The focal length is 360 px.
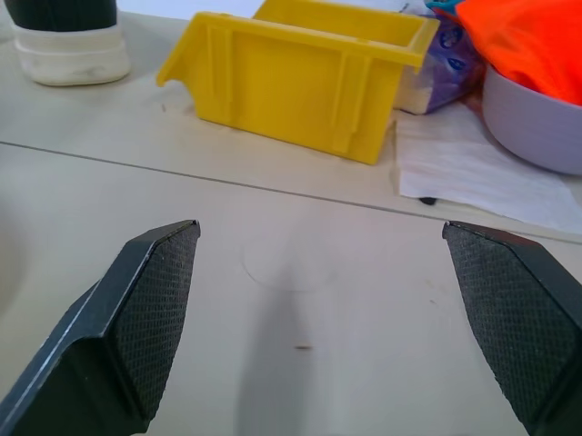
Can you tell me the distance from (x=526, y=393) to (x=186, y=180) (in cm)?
21.6

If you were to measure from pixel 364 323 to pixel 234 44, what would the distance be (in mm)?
193

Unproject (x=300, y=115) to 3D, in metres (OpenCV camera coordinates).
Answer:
(0.010, -0.071, 0.251)

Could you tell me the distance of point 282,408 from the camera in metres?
0.128

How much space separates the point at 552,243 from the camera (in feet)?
0.728

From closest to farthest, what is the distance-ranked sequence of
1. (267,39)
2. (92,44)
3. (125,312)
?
(125,312) → (267,39) → (92,44)

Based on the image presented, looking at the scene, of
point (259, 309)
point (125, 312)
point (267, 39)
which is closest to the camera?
point (125, 312)

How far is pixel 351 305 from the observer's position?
0.169 meters

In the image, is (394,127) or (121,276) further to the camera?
(394,127)

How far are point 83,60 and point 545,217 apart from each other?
0.380 metres

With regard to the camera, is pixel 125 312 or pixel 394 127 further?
pixel 394 127

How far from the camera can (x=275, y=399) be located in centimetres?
13.1

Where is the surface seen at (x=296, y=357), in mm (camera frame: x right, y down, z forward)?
(4, 57, 145)

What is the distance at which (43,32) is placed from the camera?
0.934 ft

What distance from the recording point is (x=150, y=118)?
0.997 ft

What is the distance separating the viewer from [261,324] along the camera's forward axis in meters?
0.155

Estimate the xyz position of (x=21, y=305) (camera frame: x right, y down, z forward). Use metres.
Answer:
(-0.114, 0.038, 0.152)

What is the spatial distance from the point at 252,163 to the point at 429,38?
146mm

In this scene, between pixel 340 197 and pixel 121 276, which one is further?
pixel 340 197

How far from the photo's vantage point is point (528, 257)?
0.070m

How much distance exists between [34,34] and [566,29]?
0.395 meters

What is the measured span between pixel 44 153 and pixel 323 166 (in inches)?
7.79

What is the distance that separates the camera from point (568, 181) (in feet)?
0.927
